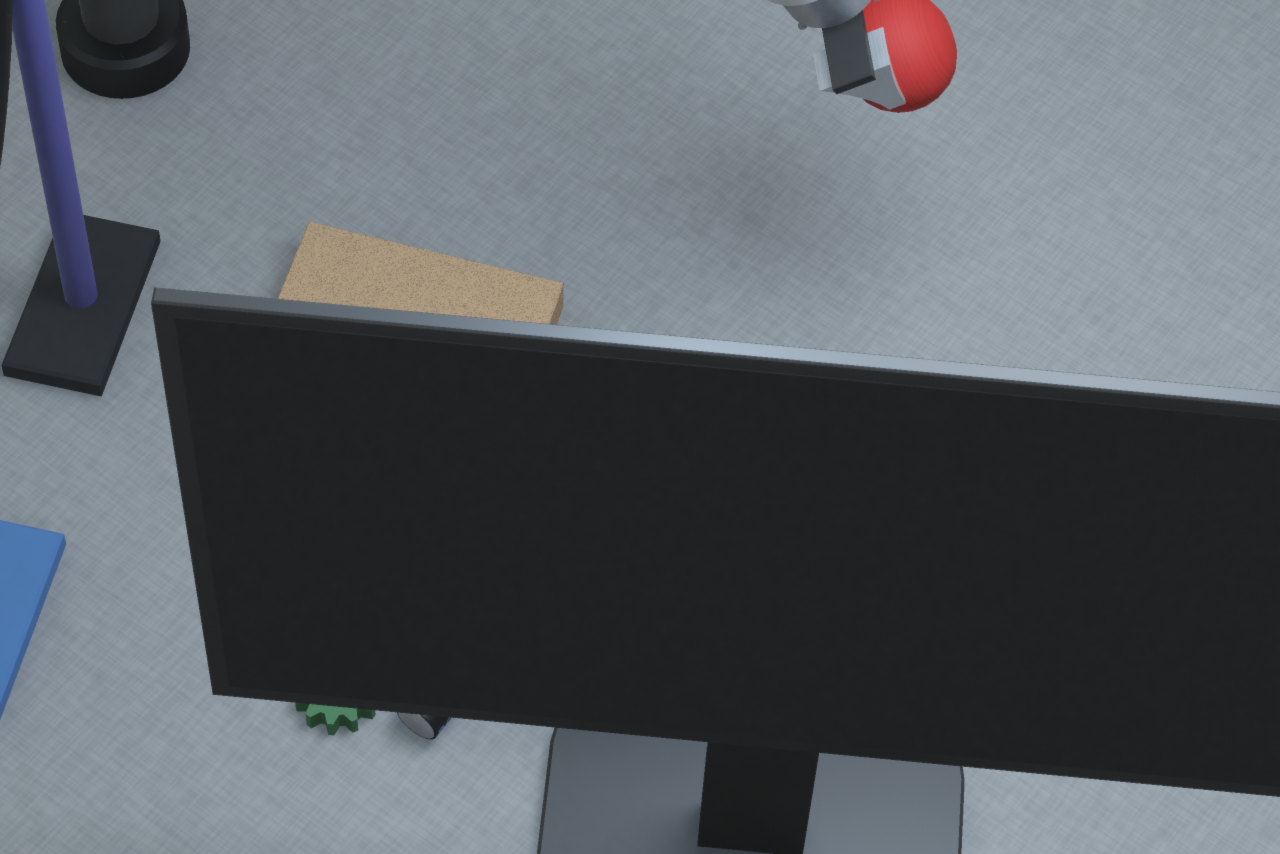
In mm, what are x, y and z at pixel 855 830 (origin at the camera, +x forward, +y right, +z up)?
(1776, 113, -211)

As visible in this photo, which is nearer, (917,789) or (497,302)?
(917,789)

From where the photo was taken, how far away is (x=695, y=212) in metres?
2.00

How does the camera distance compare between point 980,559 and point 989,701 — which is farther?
point 989,701

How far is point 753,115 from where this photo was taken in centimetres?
204.3

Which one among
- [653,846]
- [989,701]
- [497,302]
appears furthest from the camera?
[497,302]

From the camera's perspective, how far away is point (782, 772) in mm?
1690

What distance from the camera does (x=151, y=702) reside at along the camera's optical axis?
5.955 ft

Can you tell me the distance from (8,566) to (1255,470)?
0.74 metres

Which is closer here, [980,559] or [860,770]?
[980,559]

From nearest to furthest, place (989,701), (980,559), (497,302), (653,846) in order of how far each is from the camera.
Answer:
(980,559) → (989,701) → (653,846) → (497,302)

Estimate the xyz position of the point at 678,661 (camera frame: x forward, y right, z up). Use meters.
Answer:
(1.584, 0.018, -0.109)

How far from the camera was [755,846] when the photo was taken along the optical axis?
1762 millimetres

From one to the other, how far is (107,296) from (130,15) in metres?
0.18

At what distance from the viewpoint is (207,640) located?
63.40 inches

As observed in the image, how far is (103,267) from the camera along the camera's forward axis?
1.95m

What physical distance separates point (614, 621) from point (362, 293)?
435mm

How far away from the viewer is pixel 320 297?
1.93 m

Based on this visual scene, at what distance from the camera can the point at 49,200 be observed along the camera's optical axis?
1851 millimetres

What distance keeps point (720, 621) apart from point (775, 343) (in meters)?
0.43

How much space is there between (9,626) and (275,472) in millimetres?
398

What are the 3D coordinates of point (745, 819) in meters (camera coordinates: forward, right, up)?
(1.737, 0.054, -0.200)

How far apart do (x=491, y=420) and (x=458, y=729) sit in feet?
1.38
